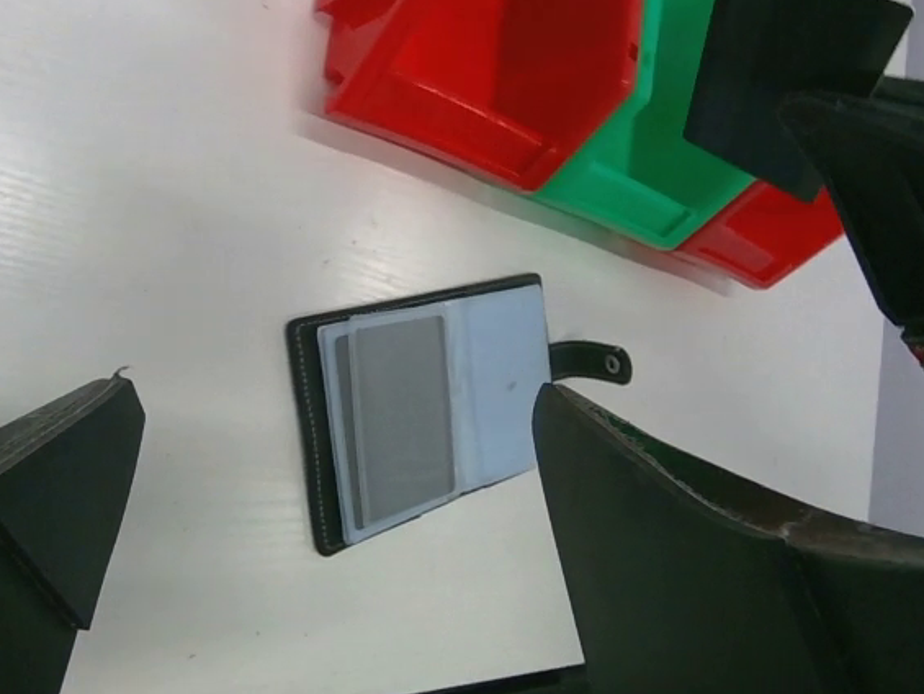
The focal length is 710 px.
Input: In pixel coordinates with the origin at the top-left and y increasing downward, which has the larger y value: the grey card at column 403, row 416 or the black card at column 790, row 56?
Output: The grey card.
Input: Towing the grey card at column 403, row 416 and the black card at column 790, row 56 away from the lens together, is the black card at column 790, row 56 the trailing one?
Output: Yes.
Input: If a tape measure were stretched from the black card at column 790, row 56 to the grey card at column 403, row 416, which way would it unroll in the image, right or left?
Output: Left.
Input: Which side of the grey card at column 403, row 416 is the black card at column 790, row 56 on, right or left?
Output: Right.
